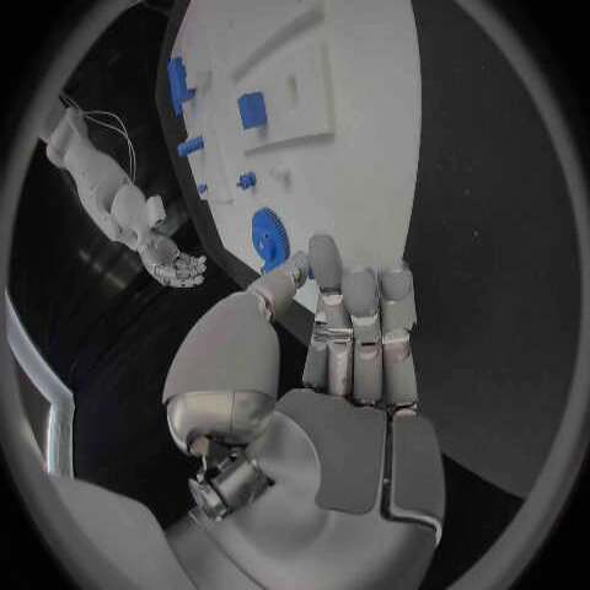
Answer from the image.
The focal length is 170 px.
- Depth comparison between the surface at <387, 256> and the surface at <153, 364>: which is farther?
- the surface at <153, 364>
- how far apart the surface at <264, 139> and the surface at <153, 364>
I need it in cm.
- 107.1 cm
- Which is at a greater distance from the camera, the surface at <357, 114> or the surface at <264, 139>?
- the surface at <264, 139>
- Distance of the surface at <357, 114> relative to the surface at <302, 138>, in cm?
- 4.6 cm
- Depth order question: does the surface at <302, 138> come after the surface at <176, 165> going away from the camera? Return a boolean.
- false
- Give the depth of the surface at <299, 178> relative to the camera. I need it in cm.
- 13.2 cm
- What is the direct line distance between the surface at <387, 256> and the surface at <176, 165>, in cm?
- 68.6 cm
